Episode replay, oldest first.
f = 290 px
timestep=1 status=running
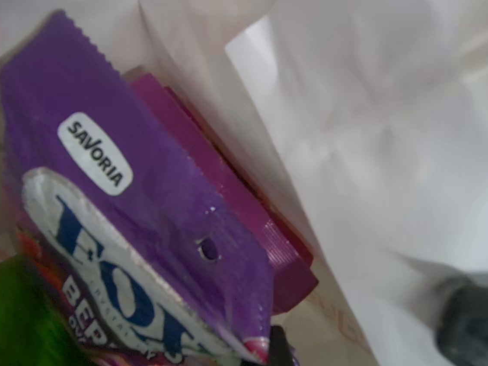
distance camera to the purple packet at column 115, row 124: 8.6 cm
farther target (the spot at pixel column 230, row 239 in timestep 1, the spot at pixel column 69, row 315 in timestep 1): the spot at pixel column 69, row 315 in timestep 1
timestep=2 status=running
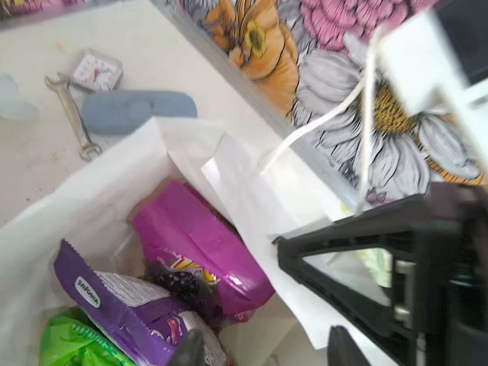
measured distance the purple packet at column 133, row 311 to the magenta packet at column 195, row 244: 7.1 cm
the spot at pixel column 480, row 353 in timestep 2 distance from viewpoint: 8.1 cm
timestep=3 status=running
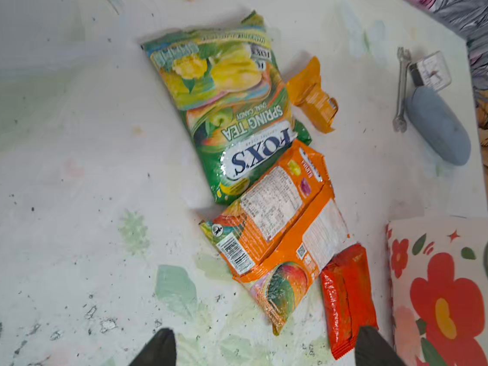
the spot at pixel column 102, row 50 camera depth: 26.7 cm
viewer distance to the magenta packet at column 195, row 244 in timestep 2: 25.4 cm
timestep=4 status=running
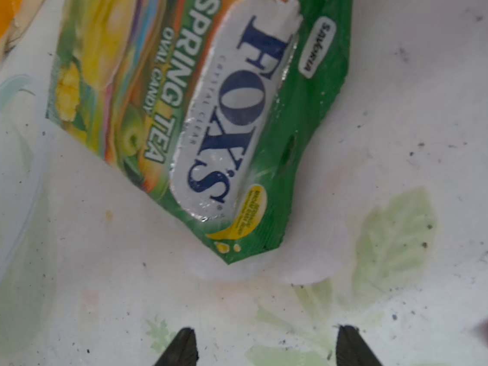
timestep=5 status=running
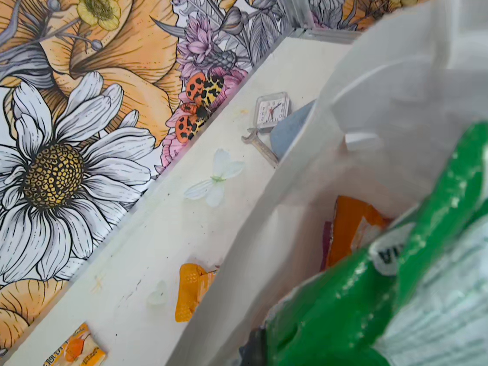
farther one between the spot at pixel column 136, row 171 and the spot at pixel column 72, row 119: the spot at pixel column 136, row 171
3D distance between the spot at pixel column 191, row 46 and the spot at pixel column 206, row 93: 9.2 cm
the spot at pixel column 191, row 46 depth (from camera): 55.7 cm
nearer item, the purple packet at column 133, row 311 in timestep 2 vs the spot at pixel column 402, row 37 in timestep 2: the spot at pixel column 402, row 37 in timestep 2
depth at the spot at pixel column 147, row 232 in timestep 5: 51.8 cm
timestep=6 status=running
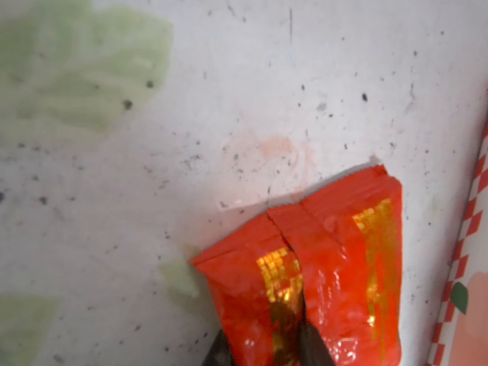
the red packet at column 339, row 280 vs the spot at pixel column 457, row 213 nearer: the red packet at column 339, row 280
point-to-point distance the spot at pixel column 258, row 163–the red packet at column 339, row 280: 4.4 cm
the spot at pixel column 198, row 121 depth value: 8.5 cm
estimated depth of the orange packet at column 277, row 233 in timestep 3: 28.2 cm
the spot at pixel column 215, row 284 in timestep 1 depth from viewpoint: 8.2 cm
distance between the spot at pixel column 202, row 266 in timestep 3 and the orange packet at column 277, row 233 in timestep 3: 7.6 cm
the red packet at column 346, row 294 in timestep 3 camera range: 32.7 cm
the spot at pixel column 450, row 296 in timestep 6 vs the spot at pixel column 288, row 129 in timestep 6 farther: the spot at pixel column 450, row 296 in timestep 6
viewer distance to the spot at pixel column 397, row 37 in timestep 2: 9.9 cm
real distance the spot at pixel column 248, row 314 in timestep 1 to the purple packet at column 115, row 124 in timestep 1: 6.2 cm
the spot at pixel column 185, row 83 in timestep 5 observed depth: 57.8 cm
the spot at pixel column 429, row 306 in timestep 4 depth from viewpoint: 11.8 cm
